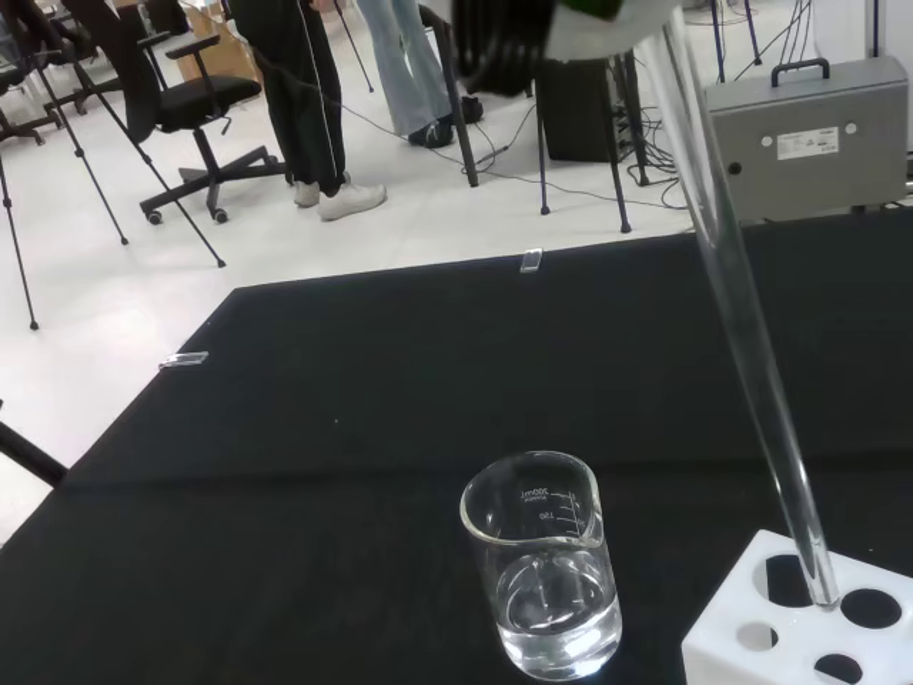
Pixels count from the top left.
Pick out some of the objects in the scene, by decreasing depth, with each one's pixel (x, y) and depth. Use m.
black office chair: [13, 76], 4.768 m
black office chair: [191, 104], 3.245 m
black tripod: [608, 114], 2.856 m
gray metal case: [808, 144], 2.153 m
glass beaker: [534, 520], 0.465 m

